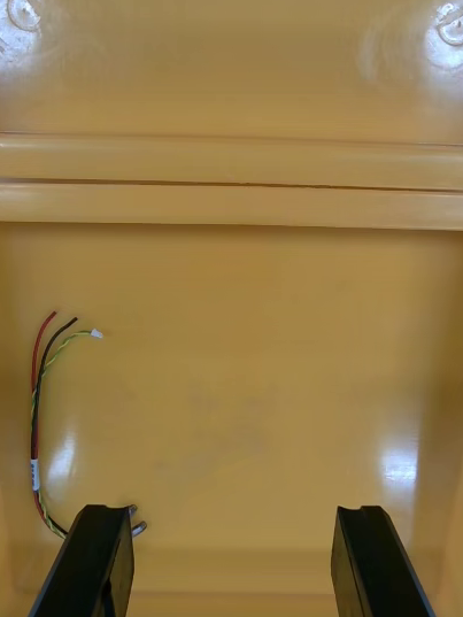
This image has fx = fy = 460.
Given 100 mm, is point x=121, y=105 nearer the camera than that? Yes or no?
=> no
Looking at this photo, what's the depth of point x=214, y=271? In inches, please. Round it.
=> 10
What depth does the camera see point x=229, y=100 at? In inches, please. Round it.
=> 9
